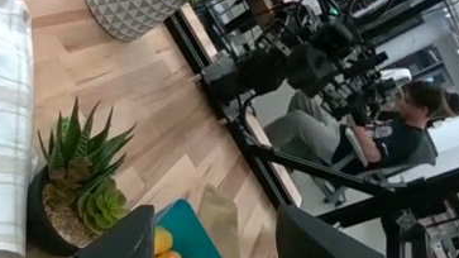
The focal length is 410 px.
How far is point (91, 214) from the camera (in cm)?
38.7
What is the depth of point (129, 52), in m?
0.693
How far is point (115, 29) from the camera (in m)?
0.662
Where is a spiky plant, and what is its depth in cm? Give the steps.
Pixel: (77, 153)
Endpoints: (56, 124), (104, 179)
Apparent span = √((104 - 56)² + (179 - 124)²) = 73 px
True span ≈ 6.7 cm
Depth = focal length · true span / apparent span = 410 · 6.7 / 73 = 37.6 cm
